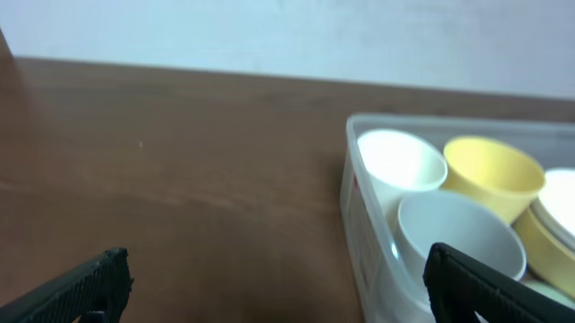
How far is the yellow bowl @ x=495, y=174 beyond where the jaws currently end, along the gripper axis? Close to 17.4 centimetres.
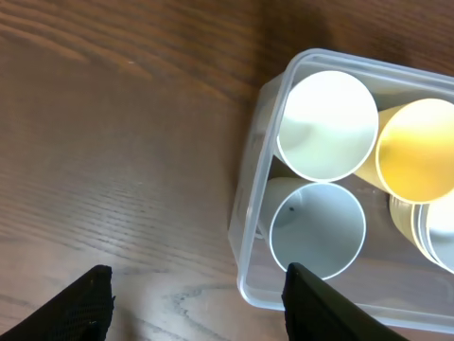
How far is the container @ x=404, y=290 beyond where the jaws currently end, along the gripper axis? Close to 18.2 centimetres.
